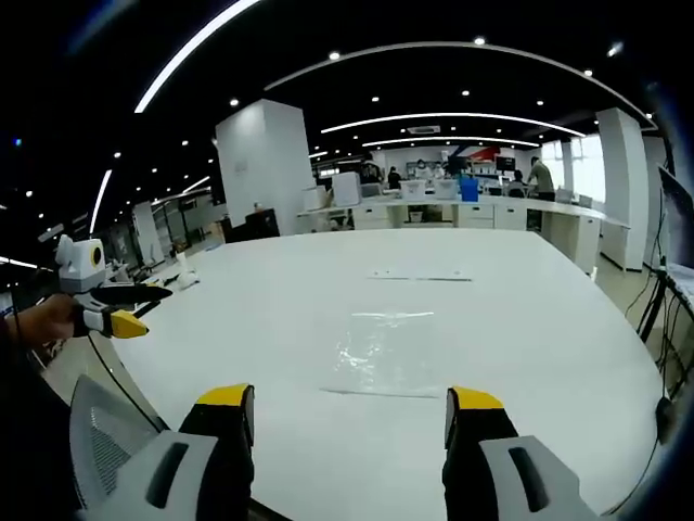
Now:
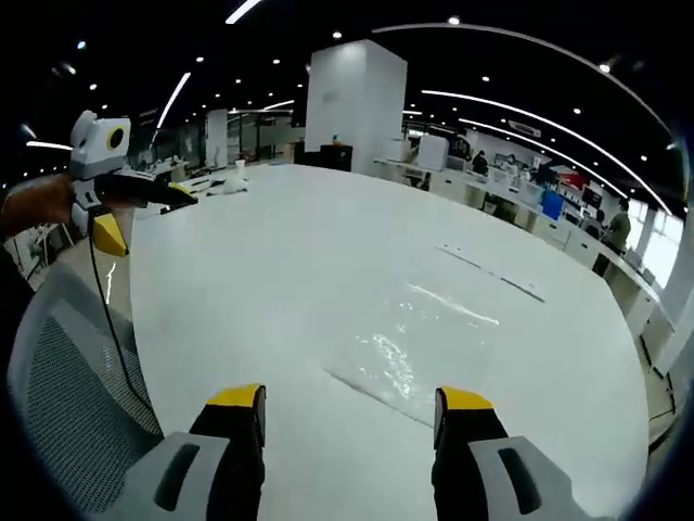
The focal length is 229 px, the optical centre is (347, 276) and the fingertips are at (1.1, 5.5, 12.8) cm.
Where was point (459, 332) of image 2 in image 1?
[407, 334]
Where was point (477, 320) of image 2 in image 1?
[416, 318]
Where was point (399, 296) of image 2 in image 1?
[350, 325]
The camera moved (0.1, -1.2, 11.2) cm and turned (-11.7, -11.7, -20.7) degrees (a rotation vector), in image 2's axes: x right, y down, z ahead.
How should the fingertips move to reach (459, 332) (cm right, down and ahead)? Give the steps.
Same point in image 1: (407, 334)
Lens distortion: too large to triangulate
Depth by eye ~ 28.3 cm
Right of the camera ~ 15.3 cm
Down from the camera ~ 7.7 cm
Offset = (right, down, depth) - fingertips = (15.3, 7.7, 28.3) - (1.1, 5.5, 12.8) = (14.2, 2.2, 15.5) cm
Between the fingers? no
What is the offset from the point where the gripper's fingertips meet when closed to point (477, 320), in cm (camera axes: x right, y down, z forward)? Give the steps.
Same point in image 1: (416, 318)
Lens distortion: too large to triangulate
Depth by eye ~ 30.4 cm
Right of the camera ~ 19.7 cm
Down from the camera ~ 6.6 cm
Offset = (right, down, depth) - fingertips = (19.7, 6.6, 30.4) - (1.1, 5.5, 12.8) = (18.6, 1.1, 17.6) cm
Between the fingers? no
